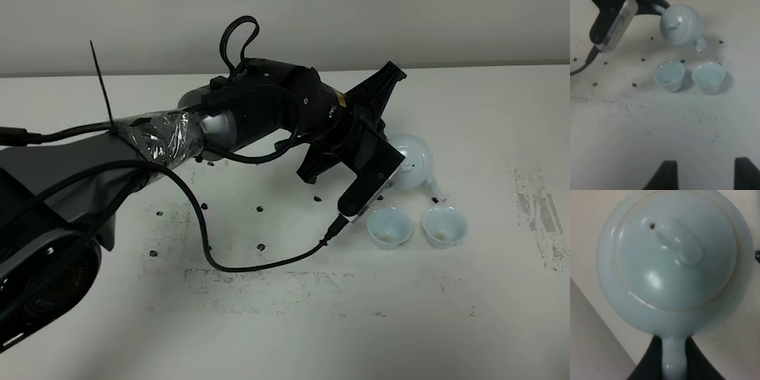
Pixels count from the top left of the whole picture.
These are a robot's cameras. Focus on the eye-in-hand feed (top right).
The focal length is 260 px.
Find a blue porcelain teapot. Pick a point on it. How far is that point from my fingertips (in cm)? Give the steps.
Where the fingertips would meet: at (703, 172), depth ≈ 12.0 cm
Blue porcelain teapot: at (681, 25), depth ≈ 41.6 cm
Forward = object depth − fingertip depth = 41.6 − 12.0 = 29.6 cm
Right of the fingertips ≈ -2.3 cm
Down from the fingertips ≈ -15.8 cm
Total distance = √(forward² + right² + down²) = √(29.6² + (-2.3)² + (-15.8)²) = 33.6 cm
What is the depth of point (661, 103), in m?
0.478
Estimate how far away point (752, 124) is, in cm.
42.2
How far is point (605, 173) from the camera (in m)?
0.109
